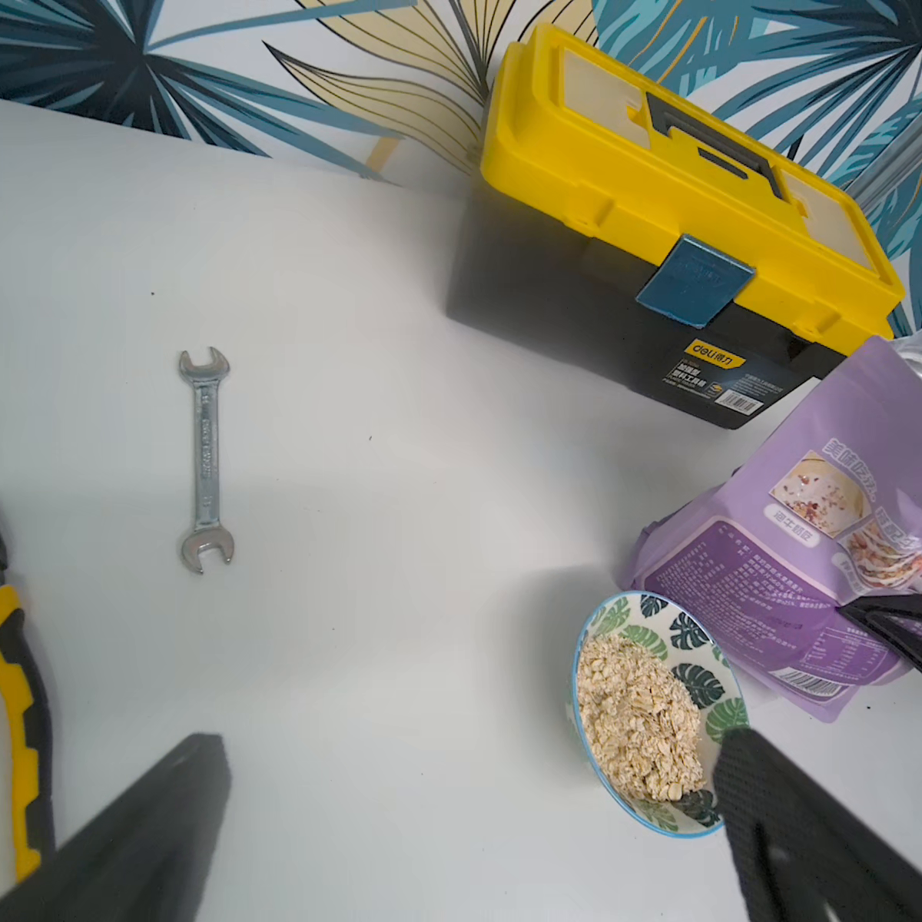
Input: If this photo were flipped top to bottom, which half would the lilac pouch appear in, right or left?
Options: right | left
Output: right
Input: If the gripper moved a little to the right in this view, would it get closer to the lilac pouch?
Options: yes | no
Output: yes
